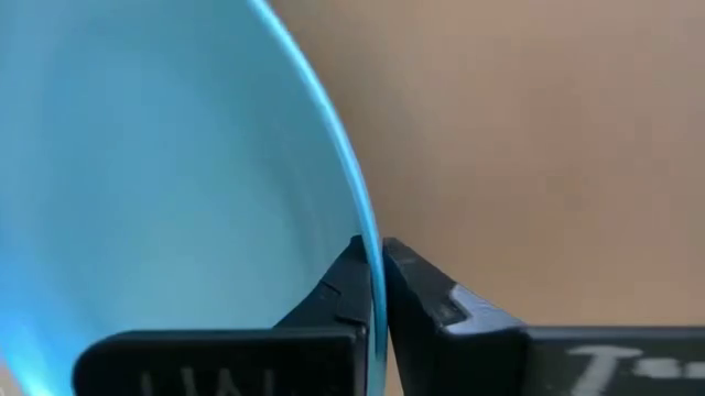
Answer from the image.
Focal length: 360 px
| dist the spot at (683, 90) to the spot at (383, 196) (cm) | 9.7 |
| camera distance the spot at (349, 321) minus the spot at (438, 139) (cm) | -7.3 |
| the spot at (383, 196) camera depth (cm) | 14.6 |
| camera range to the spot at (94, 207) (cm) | 15.1 |
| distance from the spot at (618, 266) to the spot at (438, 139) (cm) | 7.3 |
